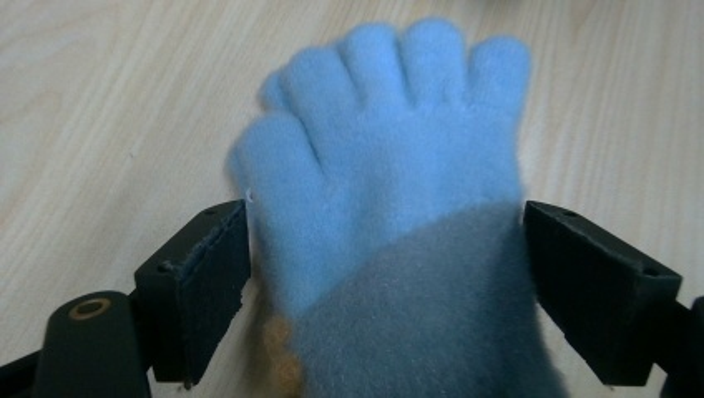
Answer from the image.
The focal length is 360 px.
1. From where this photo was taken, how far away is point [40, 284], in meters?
0.103 meters
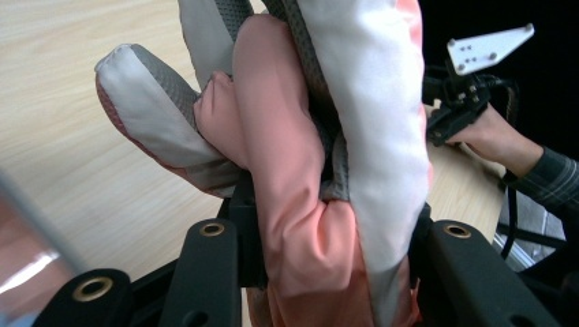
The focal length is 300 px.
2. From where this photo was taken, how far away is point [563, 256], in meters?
0.471 meters
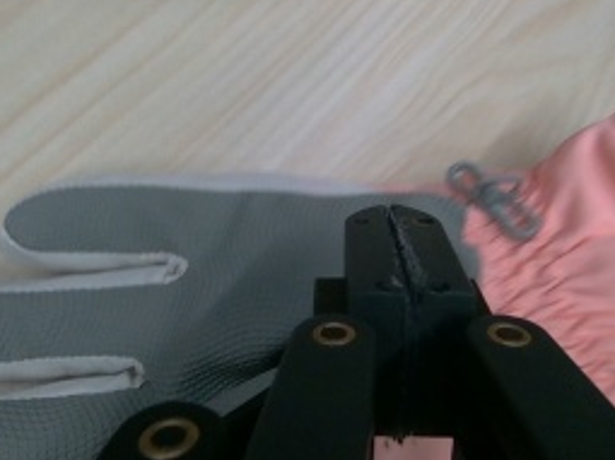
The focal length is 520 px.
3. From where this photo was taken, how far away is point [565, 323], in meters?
0.155 meters
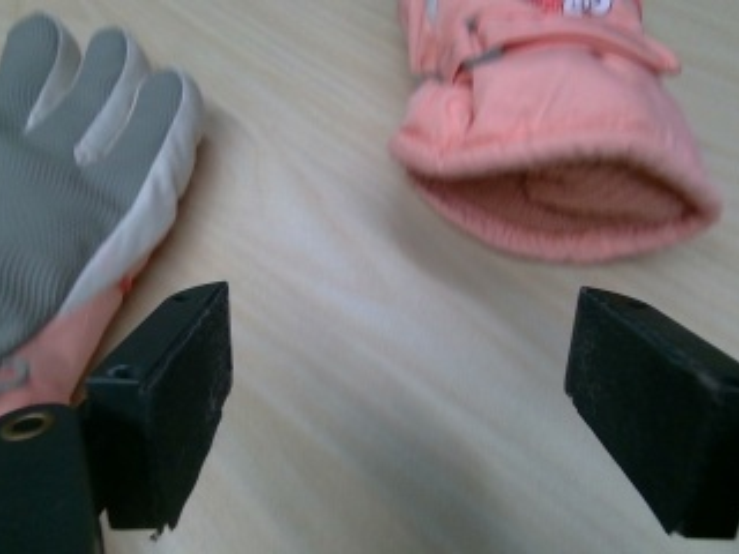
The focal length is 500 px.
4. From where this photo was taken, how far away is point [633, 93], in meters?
0.137 meters
